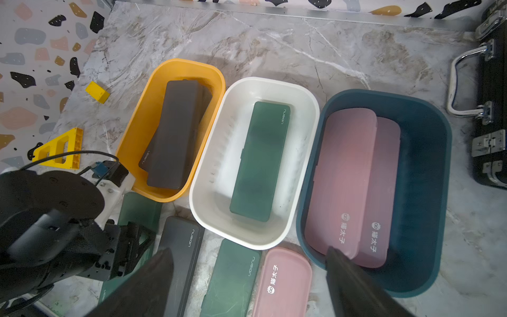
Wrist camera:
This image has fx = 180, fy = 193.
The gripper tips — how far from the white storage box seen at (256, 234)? approx 193 mm
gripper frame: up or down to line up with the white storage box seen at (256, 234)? The gripper should go down.
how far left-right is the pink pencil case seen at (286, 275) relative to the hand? About 55 mm to the right.
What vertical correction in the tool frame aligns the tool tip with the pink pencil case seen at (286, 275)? Moving 186 mm down aligns it.
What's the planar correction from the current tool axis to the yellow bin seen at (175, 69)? Move the gripper 157 mm to the left and 75 mm up.
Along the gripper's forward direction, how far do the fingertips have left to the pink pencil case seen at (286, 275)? 108 mm.
